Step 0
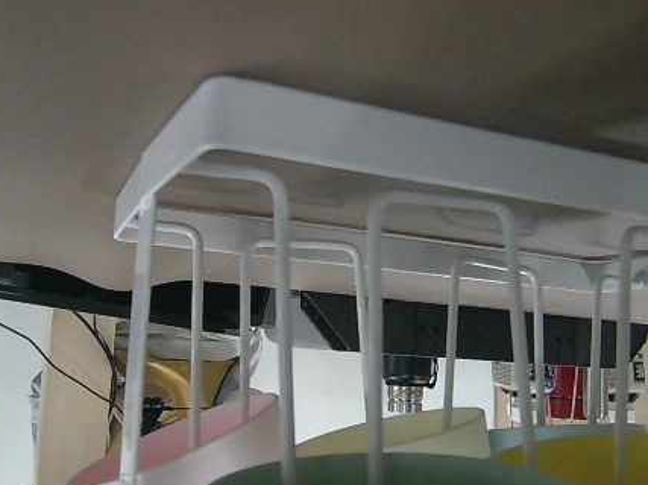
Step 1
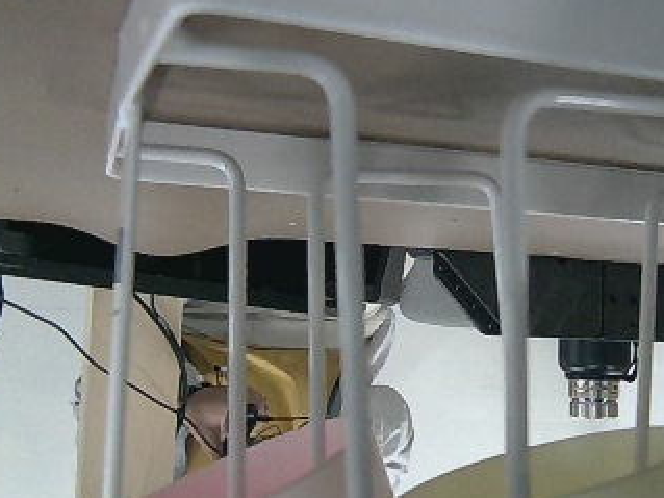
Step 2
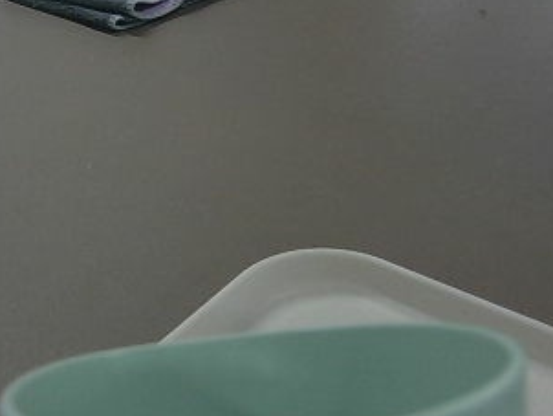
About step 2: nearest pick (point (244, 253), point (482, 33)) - Point (244, 253)
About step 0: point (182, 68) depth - 14.3 cm
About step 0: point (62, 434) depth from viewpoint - 105.9 cm
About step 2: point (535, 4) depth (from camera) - 52.1 cm
